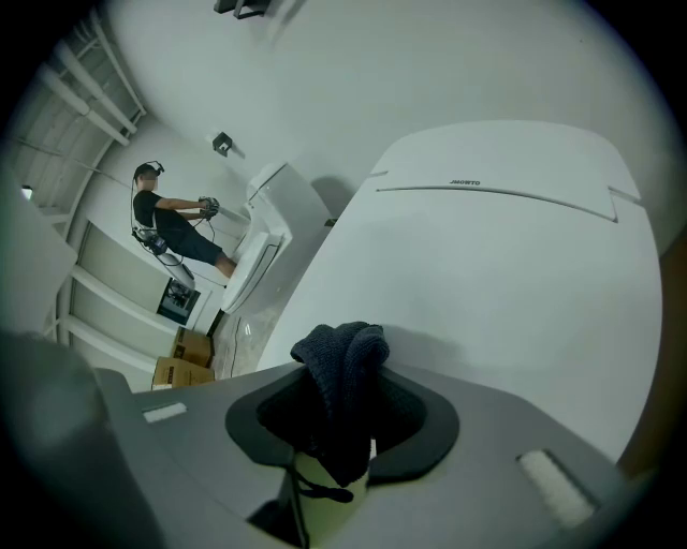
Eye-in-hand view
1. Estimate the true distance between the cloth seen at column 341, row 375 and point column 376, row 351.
1 in.
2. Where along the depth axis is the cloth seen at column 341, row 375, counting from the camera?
3 in.
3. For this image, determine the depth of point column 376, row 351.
4 in.
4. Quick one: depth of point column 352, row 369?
3 in.
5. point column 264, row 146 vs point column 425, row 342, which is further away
Point column 264, row 146.
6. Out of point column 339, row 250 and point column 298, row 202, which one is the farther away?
Point column 298, row 202.
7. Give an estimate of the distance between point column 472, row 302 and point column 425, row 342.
2 in.
